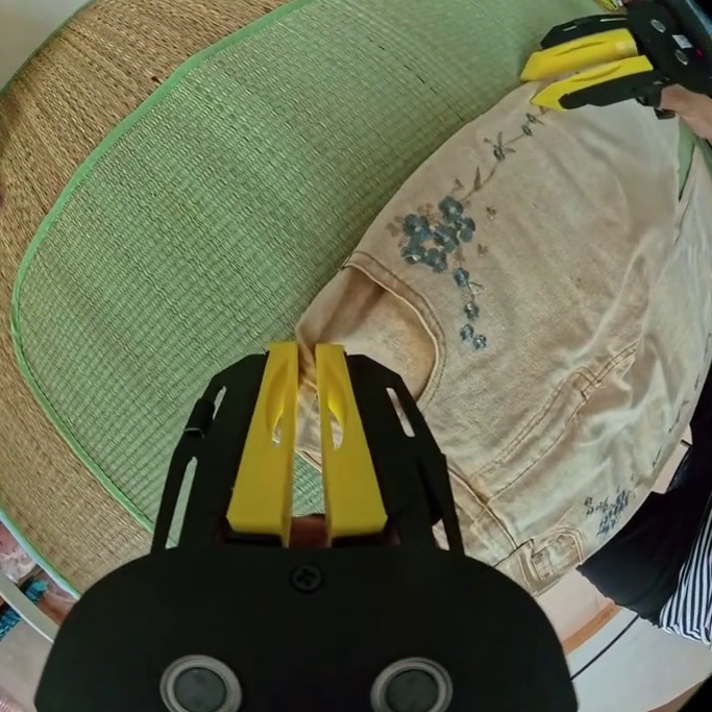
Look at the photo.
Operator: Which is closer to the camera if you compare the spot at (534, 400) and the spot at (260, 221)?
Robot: The spot at (260, 221), I think.
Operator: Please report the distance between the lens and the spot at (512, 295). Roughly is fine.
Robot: That's 24 centimetres.
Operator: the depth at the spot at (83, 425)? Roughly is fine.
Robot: 20 centimetres, roughly.
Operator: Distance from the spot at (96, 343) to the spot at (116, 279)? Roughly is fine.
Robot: Close to 6 centimetres.
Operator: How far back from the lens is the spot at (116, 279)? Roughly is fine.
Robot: I'd estimate 19 centimetres.
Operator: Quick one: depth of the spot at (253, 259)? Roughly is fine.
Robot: That's 21 centimetres.
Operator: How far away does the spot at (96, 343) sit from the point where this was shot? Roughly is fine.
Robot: The camera is 19 centimetres from the spot at (96, 343).
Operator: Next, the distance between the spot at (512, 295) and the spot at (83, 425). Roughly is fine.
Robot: Roughly 42 centimetres.
